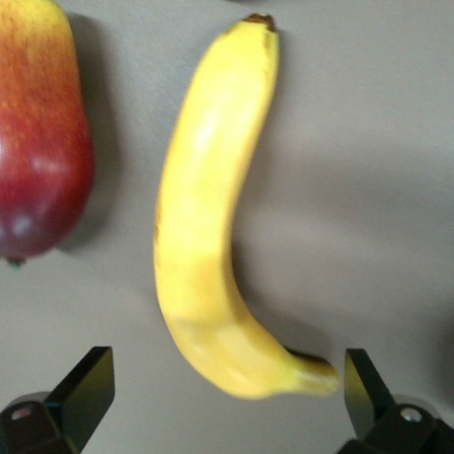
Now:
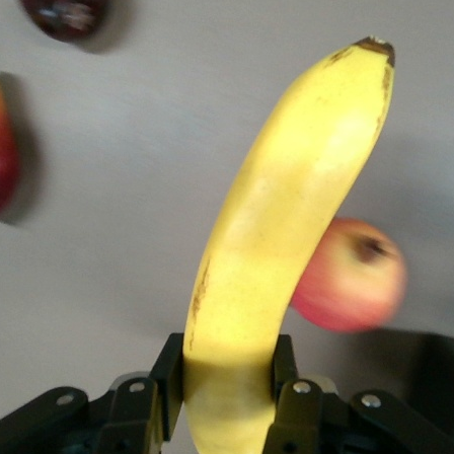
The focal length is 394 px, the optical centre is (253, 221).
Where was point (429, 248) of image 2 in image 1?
out of view
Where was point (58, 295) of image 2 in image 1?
[123, 353]
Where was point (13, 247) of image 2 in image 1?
[65, 280]
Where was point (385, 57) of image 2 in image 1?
moved
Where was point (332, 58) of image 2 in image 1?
moved
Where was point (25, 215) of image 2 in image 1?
[88, 238]
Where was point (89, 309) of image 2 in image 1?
[167, 377]
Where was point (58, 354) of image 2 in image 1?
[113, 426]
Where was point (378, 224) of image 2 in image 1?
out of view
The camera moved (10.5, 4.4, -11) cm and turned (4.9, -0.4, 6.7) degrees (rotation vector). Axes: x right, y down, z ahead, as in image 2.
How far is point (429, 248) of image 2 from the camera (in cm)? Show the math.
Match in image 1: out of view, so can't triangulate
Estimated depth ≈ 30.9 cm
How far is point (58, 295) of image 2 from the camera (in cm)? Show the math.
Match in image 1: (123, 353)
Lens distortion: small
With the camera's turn undone = (123, 353) rotated by (-4.9, 0.4, -6.7) degrees = (140, 406)
Shift in y = 406 - 295 = 111 px
Pixels from centre = 406 - 221 = 185 px
Depth = (focal length * move down - pixels from centre * move ahead) / shift = (394 * 4.4 - 185 * (-11)) / 111 = (1733.6 - (-2035)) / 111 = 3768.6 / 111 = 34.0 cm
